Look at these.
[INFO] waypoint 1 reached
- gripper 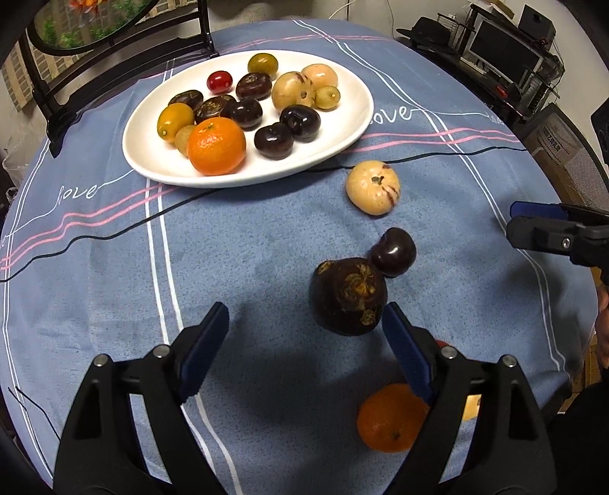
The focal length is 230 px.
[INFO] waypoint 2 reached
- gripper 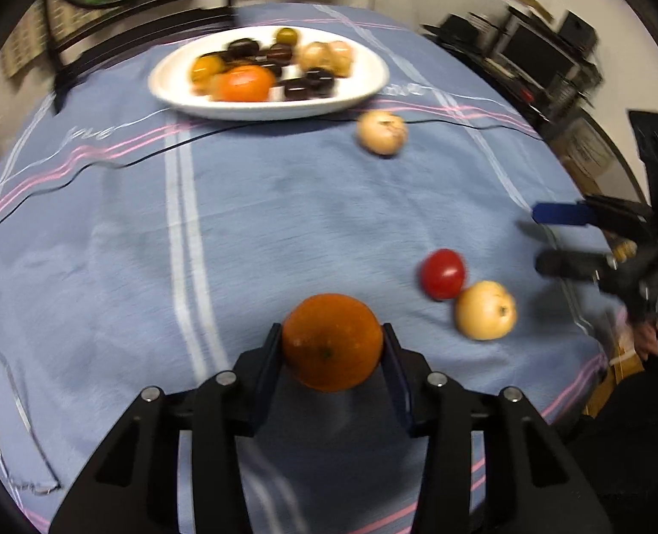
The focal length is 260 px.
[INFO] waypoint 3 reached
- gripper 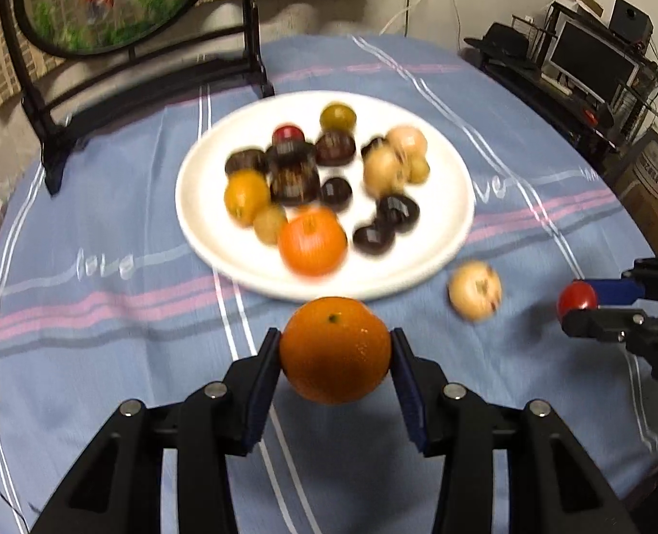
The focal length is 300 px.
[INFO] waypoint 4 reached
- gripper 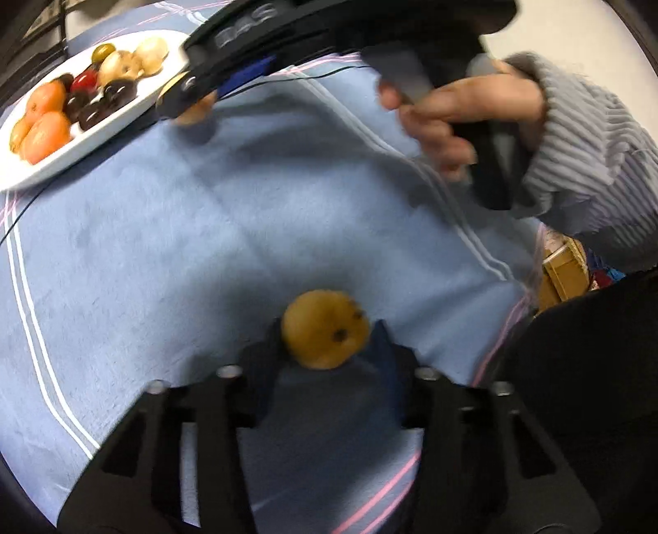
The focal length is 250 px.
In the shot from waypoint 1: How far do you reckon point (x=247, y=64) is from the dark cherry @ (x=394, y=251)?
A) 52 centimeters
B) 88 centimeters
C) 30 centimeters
C
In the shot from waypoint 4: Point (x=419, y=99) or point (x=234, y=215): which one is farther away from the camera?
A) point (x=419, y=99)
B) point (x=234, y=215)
B
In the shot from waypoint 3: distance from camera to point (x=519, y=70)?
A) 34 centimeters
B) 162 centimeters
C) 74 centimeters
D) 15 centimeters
C
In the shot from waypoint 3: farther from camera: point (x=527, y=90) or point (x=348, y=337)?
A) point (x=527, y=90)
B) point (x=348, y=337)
A
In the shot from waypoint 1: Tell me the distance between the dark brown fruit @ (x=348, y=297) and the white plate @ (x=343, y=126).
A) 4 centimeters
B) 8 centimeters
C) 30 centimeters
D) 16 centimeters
D
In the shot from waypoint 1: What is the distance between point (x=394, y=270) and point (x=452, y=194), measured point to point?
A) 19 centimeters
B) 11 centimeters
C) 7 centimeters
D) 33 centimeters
B
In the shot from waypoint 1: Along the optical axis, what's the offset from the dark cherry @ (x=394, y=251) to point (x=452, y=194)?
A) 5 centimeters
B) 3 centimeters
A
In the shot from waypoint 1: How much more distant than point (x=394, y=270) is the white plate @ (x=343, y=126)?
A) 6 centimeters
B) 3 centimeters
A
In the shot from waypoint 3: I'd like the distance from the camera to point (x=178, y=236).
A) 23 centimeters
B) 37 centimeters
A
